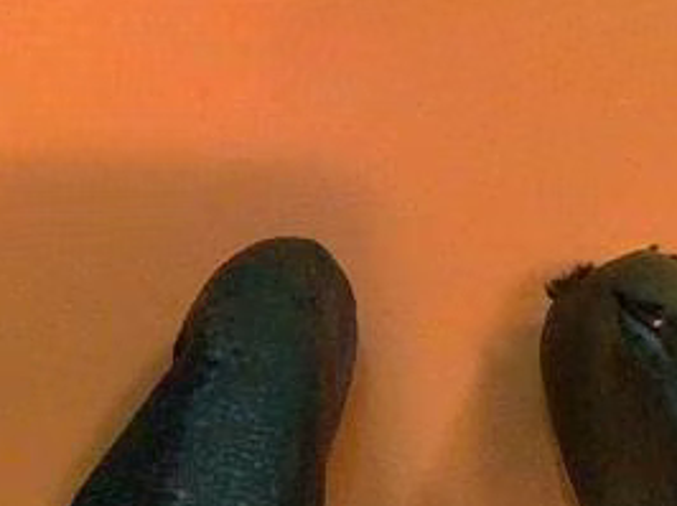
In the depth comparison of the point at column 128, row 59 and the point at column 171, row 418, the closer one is the point at column 171, row 418.
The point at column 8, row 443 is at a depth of 4 in.
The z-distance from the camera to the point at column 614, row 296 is 3 in.
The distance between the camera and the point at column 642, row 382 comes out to 3 in.
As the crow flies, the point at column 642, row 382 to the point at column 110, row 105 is 3 in.
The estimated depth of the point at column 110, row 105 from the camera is 5 in.
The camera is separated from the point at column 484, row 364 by 4 in.
